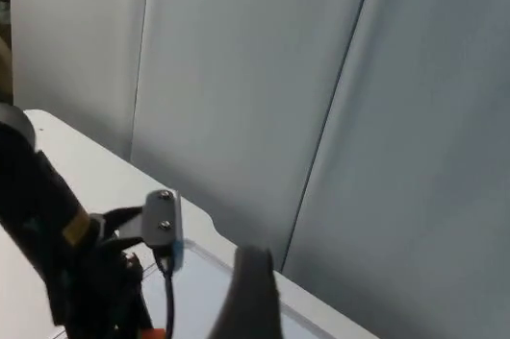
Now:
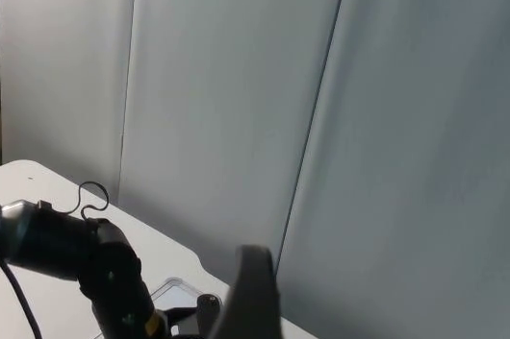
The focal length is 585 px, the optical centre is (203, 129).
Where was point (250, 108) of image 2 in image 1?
[273, 67]
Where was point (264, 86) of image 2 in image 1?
[289, 45]
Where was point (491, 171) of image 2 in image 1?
out of view
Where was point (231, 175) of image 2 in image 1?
[249, 137]
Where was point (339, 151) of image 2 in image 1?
[367, 118]
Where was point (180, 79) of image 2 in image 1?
[199, 32]
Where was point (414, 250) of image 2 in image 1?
[441, 226]
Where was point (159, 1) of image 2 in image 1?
out of view
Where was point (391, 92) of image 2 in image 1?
[430, 58]
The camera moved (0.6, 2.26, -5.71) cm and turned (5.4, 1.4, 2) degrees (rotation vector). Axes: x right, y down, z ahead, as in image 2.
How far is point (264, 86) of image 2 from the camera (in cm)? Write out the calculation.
Same point in image 1: (289, 45)
Lens distortion: small
With the camera's turn undone = (289, 45) rotated by (-5.4, -1.4, -2) degrees = (272, 98)
Shift in y = 98 − 86 = 12 px
Pixels from centre = 98 − 129 = -31 px
Depth = (focal length × move down − pixels from centre × move ahead) / shift = (585 × 2.26 − (-31) × (-5.71)) / 12 = (1322.1 − 177.01) / 12 = 1145.09 / 12 = 95.4 cm
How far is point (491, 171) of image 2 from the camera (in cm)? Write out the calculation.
Same point in image 1: out of view, so can't triangulate
Depth ≈ 76.4 cm
